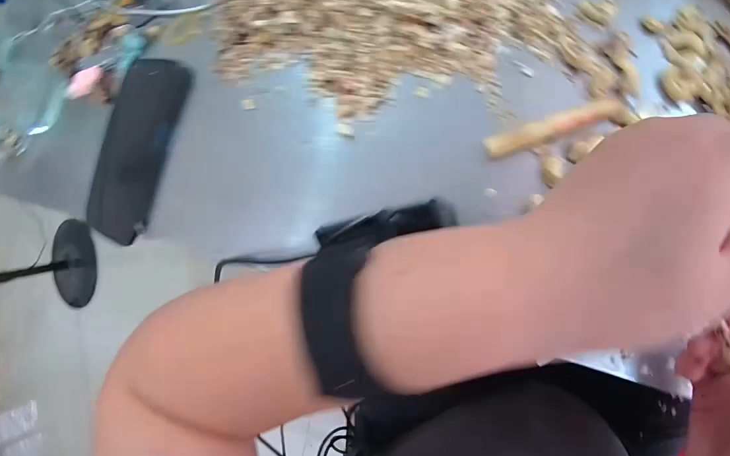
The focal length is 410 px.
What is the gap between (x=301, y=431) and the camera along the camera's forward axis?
3.207ft

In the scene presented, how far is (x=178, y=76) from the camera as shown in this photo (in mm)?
307

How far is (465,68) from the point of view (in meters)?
0.241

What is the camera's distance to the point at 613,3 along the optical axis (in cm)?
21.4

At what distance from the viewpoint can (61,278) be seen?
1287 mm

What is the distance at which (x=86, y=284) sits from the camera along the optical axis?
4.124ft

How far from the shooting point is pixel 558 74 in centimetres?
22.8

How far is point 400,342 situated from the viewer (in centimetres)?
12.3

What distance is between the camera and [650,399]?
0.969 feet
